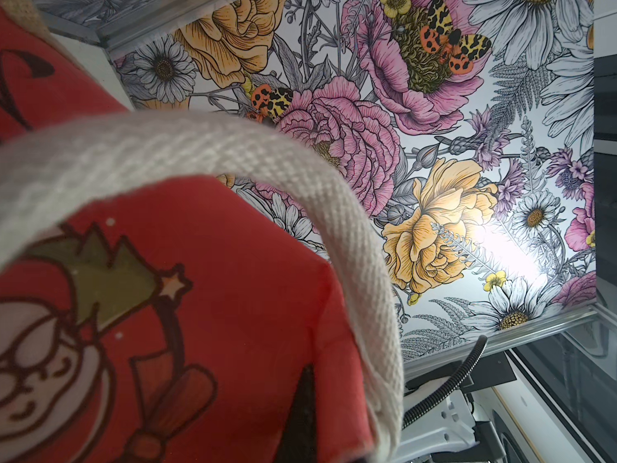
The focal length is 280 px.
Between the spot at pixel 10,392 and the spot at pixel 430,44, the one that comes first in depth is the spot at pixel 10,392.
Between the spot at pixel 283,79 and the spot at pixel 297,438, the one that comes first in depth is the spot at pixel 297,438.
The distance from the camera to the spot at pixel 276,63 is 58.7 cm.
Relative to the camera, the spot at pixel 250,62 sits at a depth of 58.7 cm.
